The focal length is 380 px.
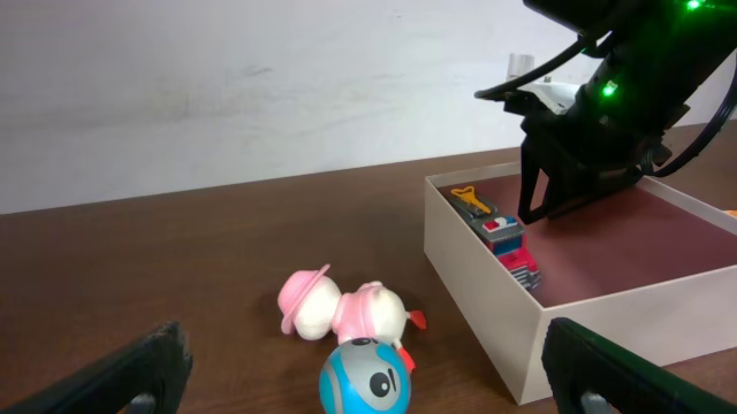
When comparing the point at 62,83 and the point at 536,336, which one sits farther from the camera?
the point at 62,83

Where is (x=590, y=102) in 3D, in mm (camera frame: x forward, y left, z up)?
(260, -154, 74)

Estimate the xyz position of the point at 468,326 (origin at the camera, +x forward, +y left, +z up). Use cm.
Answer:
(32.0, -8.4, -10.1)

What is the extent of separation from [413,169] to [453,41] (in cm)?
20.6

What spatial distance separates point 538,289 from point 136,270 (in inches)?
16.94

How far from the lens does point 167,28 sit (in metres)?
0.498

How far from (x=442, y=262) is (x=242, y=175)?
15.30 inches

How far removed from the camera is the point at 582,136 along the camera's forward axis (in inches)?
10.57

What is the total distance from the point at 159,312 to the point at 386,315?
0.758 ft

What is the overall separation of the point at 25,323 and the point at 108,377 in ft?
1.362

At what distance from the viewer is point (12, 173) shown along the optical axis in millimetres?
547

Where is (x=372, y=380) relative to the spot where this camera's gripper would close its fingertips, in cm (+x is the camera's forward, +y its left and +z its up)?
(12.3, -0.2, -6.7)

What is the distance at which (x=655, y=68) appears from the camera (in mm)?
223

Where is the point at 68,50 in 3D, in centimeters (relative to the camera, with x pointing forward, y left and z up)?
(49.0, 40.0, 20.9)

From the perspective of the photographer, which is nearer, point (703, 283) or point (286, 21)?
point (703, 283)

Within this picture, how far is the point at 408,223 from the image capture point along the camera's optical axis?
0.473 meters

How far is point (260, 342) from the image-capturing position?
12.55 inches

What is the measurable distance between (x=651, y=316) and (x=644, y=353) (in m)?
0.031

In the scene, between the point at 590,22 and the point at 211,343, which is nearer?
the point at 590,22

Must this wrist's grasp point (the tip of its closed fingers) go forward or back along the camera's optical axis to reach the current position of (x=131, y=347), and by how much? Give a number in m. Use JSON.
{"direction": "back", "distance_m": 0.019}

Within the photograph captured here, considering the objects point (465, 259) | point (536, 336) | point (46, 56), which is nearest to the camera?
point (536, 336)

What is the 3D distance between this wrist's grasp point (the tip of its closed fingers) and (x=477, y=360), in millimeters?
227

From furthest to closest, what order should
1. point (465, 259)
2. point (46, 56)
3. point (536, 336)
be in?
1. point (46, 56)
2. point (465, 259)
3. point (536, 336)

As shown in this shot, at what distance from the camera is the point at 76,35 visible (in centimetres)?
48.3

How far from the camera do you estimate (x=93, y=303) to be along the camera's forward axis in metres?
0.377

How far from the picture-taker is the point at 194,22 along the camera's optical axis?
501 millimetres

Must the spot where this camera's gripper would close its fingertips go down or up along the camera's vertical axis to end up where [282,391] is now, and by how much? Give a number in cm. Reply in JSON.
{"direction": "down", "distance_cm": 10.3}
